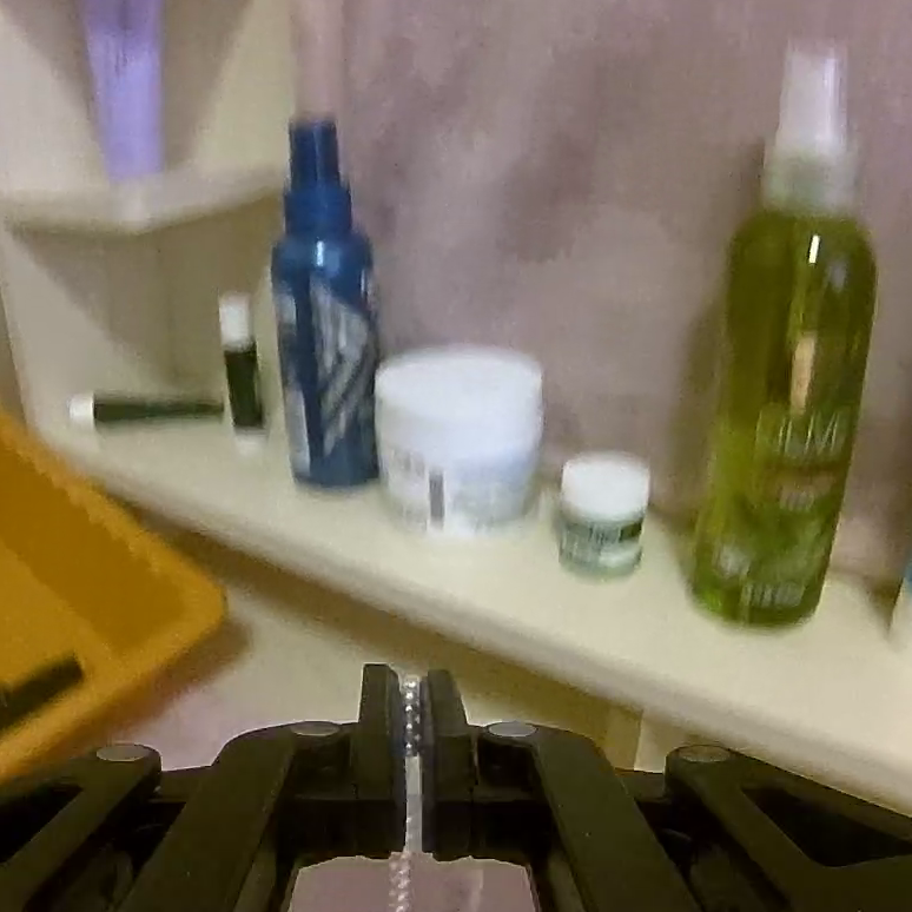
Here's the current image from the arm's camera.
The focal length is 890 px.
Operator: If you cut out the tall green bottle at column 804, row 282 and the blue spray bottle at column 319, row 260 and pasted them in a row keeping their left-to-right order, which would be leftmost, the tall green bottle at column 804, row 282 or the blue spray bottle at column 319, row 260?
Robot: the blue spray bottle
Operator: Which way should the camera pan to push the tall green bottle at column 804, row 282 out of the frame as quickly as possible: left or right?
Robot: left
